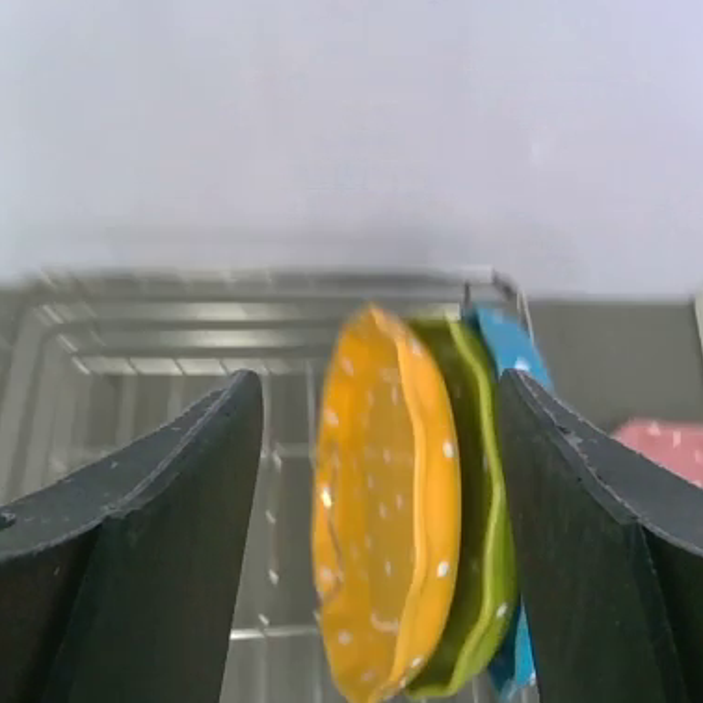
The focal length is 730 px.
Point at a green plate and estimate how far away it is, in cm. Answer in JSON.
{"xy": [486, 577], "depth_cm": 30.0}
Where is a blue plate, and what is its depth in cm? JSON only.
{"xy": [512, 348], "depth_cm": 33.8}
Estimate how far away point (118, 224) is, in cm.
49.4
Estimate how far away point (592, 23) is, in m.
0.371
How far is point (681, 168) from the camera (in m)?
0.473
